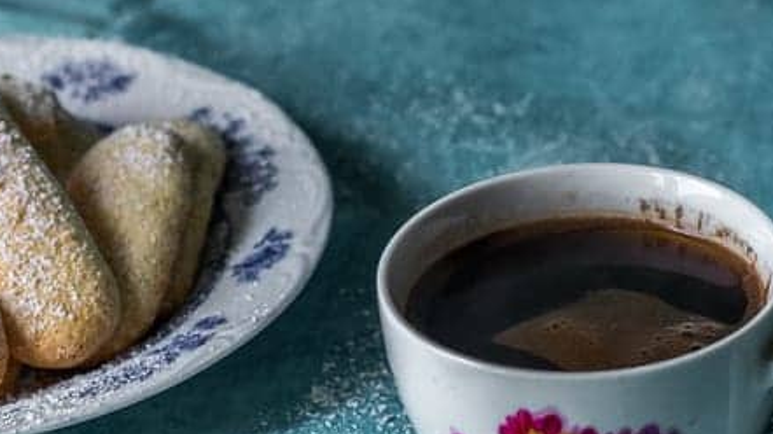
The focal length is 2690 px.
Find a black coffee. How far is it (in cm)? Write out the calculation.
Position in the image: (583, 294)
Opposite edges: (408, 301), (761, 287)
Apparent span = √((761 − 408)² + (301 − 287)²) = 353 px
Actual span ≈ 7.2 cm
Distance = focal length × actual span / apparent span = 2690 × 7.2 / 353 = 54.9 cm
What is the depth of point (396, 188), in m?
0.710
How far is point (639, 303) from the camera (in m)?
0.544
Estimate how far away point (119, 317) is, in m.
0.615
